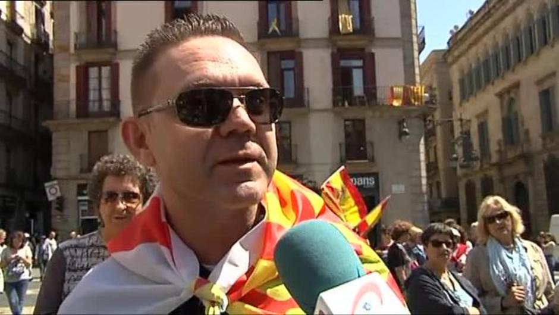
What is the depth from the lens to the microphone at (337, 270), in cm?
92.0
